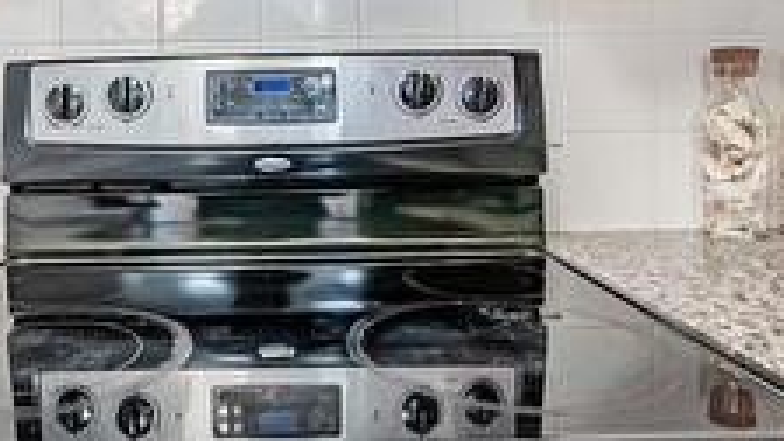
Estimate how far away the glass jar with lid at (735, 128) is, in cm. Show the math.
Edges: (735, 45), (735, 235)
Actual size ≈ 24.7 cm
Size in the image = 235 - 45 = 190 px
Focal length ≈ 970 px
Depth = focal length · actual size / size in the image = 970 · 24.7 / 190 = 126.1 cm
